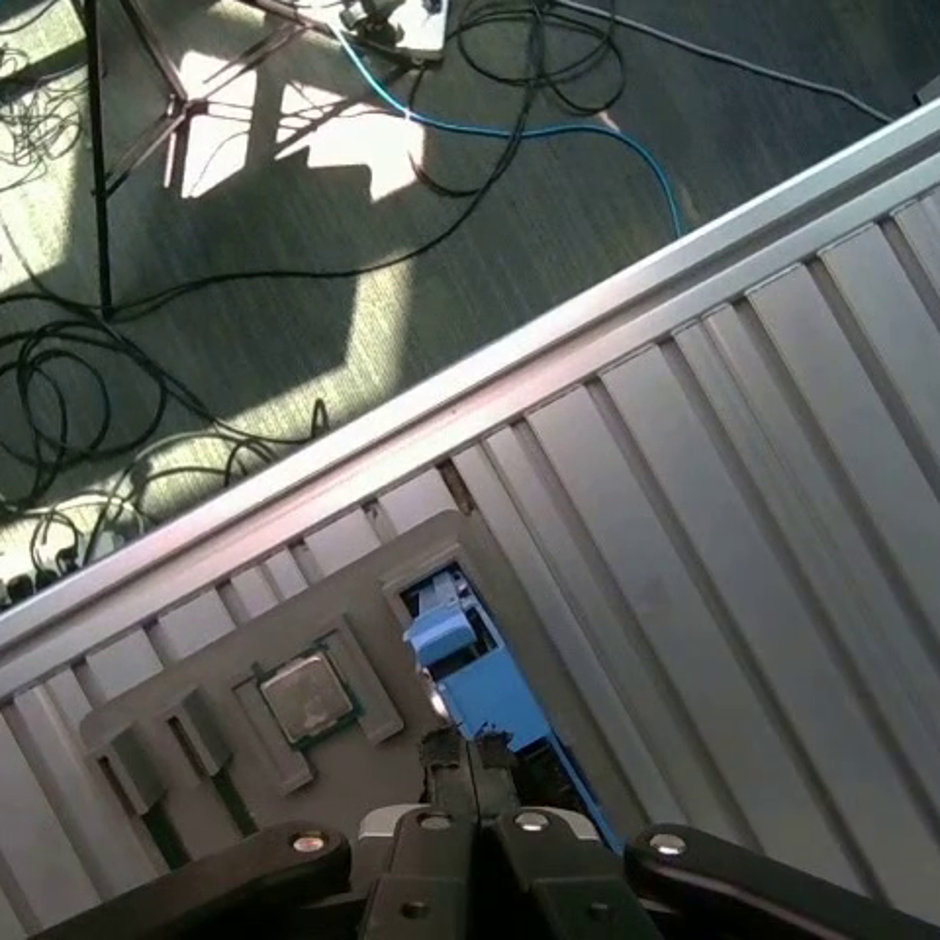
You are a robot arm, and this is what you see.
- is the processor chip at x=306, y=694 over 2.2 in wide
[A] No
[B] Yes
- A
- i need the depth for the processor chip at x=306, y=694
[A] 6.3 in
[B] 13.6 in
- B
